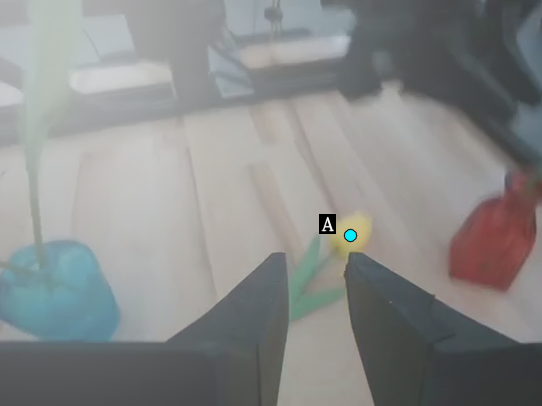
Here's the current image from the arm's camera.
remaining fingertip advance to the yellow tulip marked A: 22 cm
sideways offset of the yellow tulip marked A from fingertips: 5 cm right
